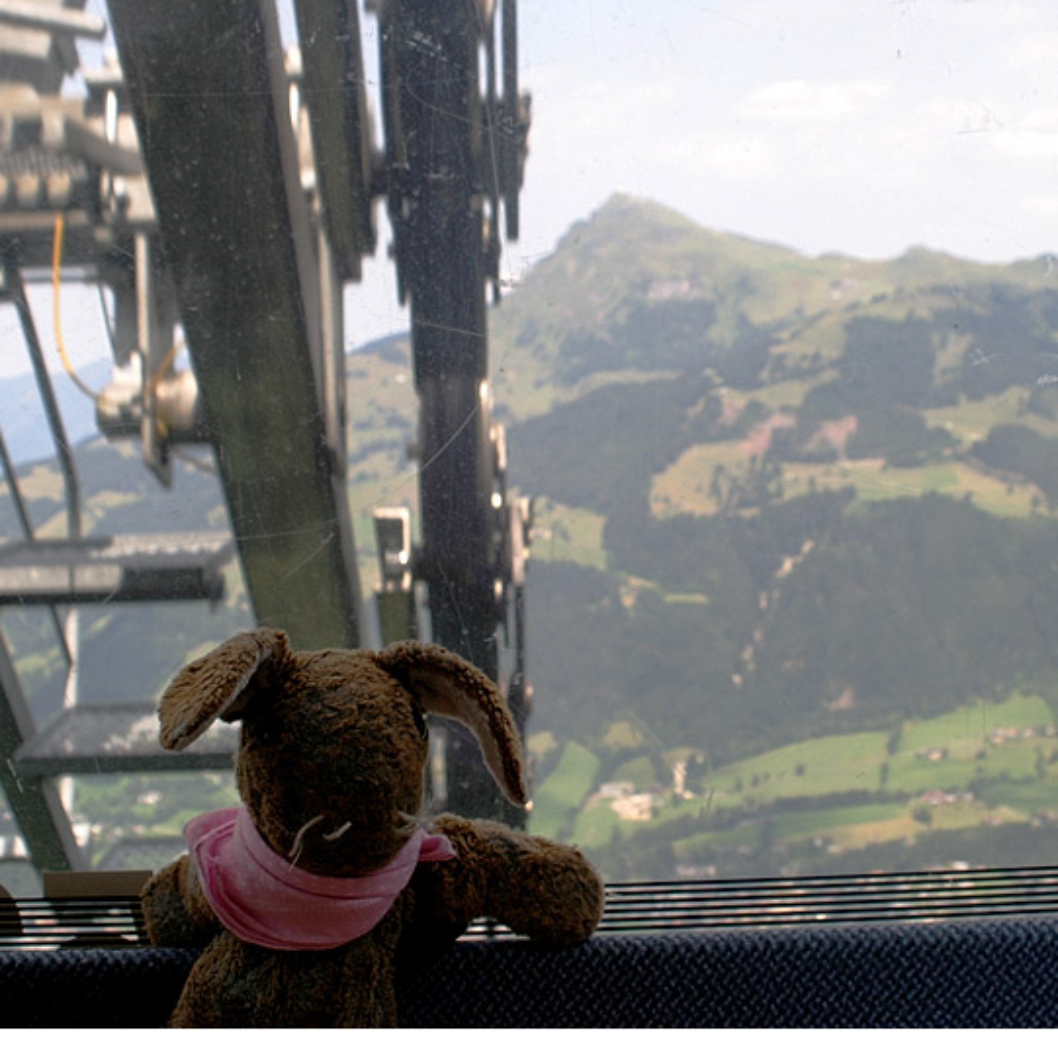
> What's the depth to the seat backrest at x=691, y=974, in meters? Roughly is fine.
0.65 m
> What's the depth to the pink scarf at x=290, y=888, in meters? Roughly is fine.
0.58 m
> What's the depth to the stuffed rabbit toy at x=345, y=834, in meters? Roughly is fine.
0.57 m
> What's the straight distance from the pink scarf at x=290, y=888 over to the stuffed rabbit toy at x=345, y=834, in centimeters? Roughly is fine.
4 cm
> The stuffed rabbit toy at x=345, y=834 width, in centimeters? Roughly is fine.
20 cm
